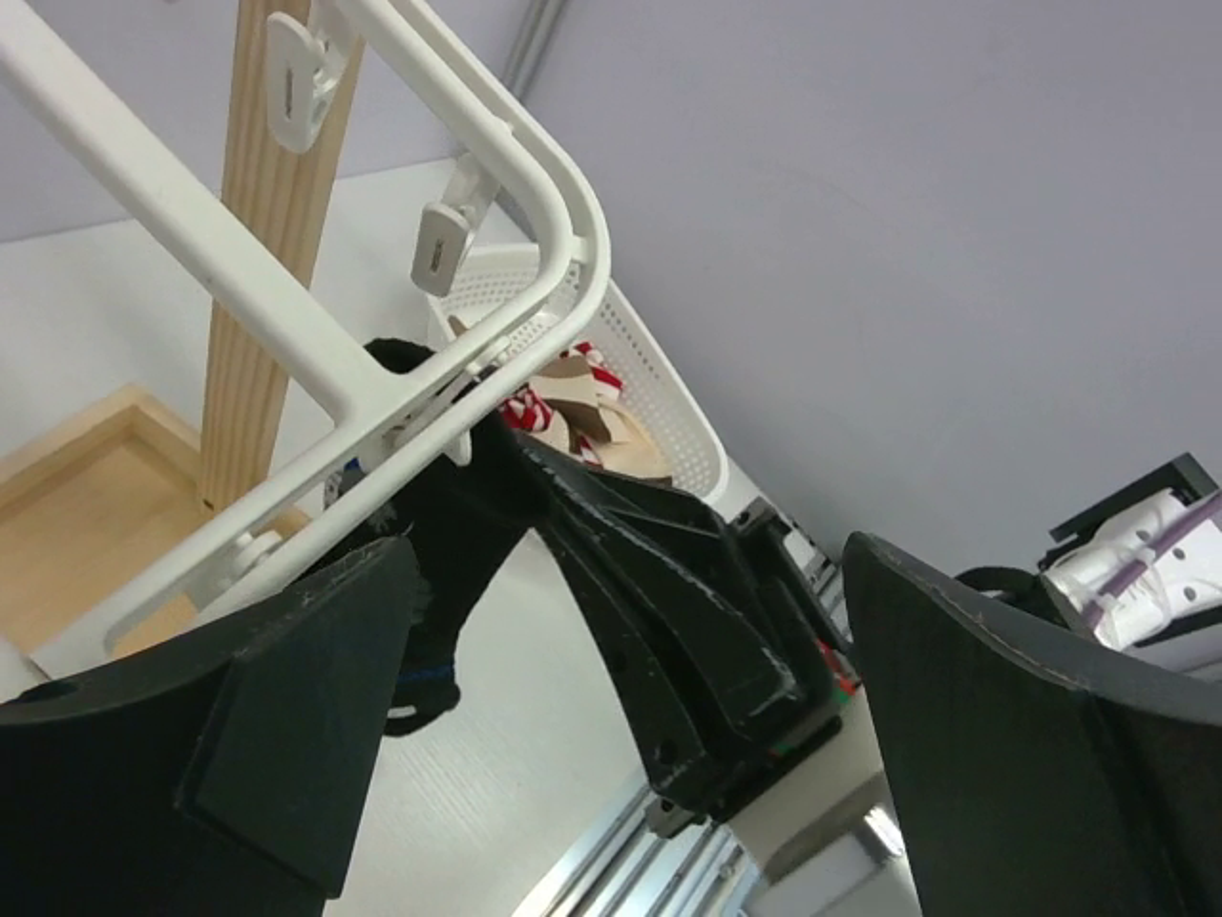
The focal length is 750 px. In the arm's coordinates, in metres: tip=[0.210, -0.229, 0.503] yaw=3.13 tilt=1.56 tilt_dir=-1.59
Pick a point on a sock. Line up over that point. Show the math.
Sock: pixel (449, 556)
Spot straight below the gripper: (302, 905)
Error right in the picture ≈ -0.009 m (measured parallel to the ground, though from here the point appears right of the landing spot)
Error up in the picture ≈ 0.074 m
Picture right, in the arm's axes = (cos(yaw), sin(yaw)) = (cos(3.13), sin(3.13)) = (-1.000, 0.012)
Picture up, in the arm's axes = (-sin(yaw), cos(yaw)) = (-0.012, -1.000)
Move = error right × picture right + error up × picture up = -0.009 × (-1.000, 0.012) + 0.074 × (-0.012, -1.000) = (0.008, -0.074) m
New position = tip + move = (0.210, -0.229) + (0.008, -0.074) = (0.218, -0.303) m
Distance to move = √(0.008² + (-0.074)²) = 0.074 m
Lined up to begin with (within 0.02 m)? 0.074 ≥ 0.02, so no
